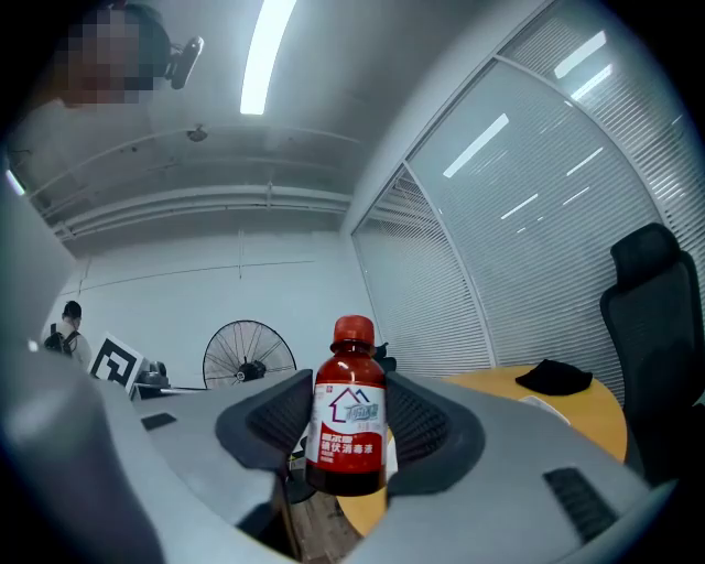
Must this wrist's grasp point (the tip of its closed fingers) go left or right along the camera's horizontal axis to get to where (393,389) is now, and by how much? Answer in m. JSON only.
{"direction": "right", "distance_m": 0.032}

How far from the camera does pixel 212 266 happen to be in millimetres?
1435

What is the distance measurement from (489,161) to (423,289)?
0.943m

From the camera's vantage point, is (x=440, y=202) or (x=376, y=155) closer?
(x=440, y=202)

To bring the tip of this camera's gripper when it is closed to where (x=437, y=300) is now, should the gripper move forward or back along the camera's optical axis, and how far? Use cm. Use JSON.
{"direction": "forward", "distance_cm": 98.9}

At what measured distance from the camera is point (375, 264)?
5.634ft

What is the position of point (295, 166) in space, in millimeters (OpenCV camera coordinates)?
(-717, -1478, 1741)

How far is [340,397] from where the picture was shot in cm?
9.2

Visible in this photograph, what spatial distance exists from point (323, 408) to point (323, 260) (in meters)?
1.943

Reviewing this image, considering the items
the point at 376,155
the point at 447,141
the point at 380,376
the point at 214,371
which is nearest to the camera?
the point at 380,376

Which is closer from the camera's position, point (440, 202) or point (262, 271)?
point (440, 202)

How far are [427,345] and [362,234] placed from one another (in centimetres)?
133.6

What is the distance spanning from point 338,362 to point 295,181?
2465mm

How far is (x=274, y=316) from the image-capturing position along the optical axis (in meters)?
1.527

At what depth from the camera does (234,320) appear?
1367 mm

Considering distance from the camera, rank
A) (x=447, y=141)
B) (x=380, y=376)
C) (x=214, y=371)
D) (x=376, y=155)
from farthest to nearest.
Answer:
(x=376, y=155), (x=214, y=371), (x=447, y=141), (x=380, y=376)

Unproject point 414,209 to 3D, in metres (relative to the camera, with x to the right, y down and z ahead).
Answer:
(0.477, -0.600, 1.195)

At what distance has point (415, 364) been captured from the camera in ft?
4.259

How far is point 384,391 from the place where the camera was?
0.328 feet

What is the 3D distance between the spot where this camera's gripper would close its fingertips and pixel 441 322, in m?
1.169

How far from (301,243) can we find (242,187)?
35.01 inches

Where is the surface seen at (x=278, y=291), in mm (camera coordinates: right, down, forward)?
(-779, 52, 1627)

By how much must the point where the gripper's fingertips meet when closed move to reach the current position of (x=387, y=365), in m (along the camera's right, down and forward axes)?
(0.275, 0.580, 1.144)

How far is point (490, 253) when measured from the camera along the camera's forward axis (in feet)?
2.477

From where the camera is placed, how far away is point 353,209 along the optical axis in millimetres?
1920

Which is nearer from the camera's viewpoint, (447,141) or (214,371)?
(447,141)

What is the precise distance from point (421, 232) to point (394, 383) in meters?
1.269
